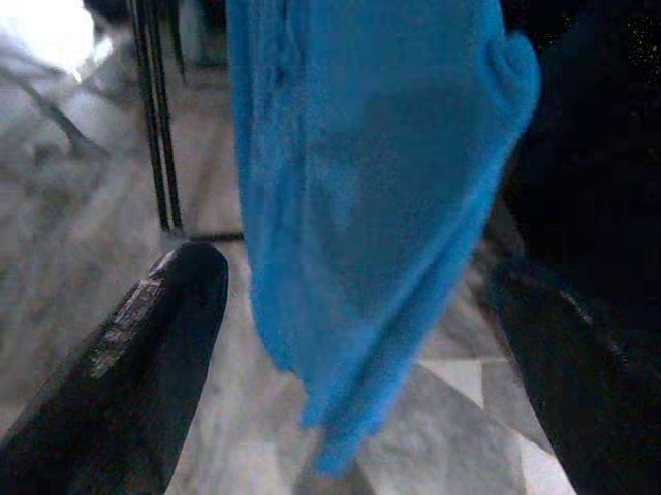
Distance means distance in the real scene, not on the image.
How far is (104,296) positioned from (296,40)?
74.6cm

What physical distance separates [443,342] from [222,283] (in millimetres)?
748

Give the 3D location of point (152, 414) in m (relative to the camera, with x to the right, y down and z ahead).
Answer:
(-0.028, 0.026, 0.064)

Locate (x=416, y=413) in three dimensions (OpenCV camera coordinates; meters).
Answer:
(0.139, 0.277, 0.698)

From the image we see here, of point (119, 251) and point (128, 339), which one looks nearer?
point (128, 339)

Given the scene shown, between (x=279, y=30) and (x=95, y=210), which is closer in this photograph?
(x=279, y=30)

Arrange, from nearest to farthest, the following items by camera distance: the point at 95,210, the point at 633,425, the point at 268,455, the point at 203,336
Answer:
the point at 633,425
the point at 203,336
the point at 268,455
the point at 95,210

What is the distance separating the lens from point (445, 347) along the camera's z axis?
781 millimetres

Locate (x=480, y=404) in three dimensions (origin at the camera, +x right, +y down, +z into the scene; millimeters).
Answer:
(256, 274, 725)

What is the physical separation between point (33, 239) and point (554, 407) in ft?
3.114

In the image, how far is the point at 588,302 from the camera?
7.3cm

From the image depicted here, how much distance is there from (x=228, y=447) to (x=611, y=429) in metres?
0.658

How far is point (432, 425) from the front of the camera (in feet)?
2.262

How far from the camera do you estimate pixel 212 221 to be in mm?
854

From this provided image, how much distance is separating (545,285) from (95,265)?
0.856m

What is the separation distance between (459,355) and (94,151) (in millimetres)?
877

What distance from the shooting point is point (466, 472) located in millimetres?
655

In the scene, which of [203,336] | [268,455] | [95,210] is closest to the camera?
[203,336]

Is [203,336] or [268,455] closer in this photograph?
[203,336]

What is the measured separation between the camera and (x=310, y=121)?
139 mm

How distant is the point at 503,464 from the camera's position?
2.203 ft

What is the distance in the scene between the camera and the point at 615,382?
0.062 m

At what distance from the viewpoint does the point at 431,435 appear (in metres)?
0.679
